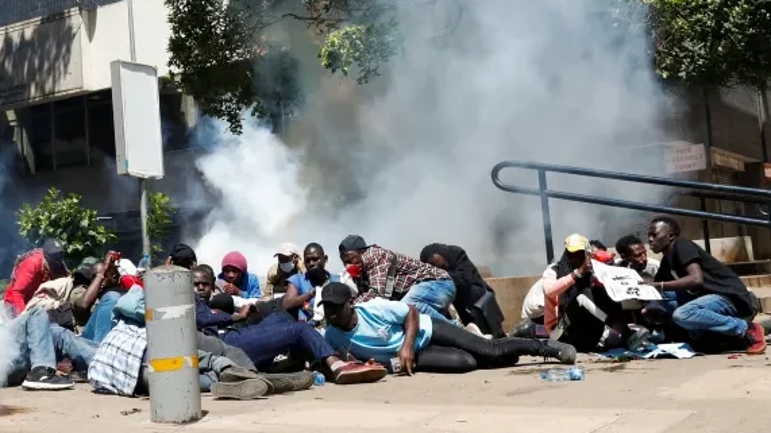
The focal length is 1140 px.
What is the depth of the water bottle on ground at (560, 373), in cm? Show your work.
Endpoints: (540, 375), (584, 373)
Actual span ≈ 27.6 cm
Apparent span = √((584 − 540)² + (375 − 373)²) = 44 px
Depth = focal length × actual span ÷ apparent span = 1140 × 27.6 ÷ 44 = 715.1 cm
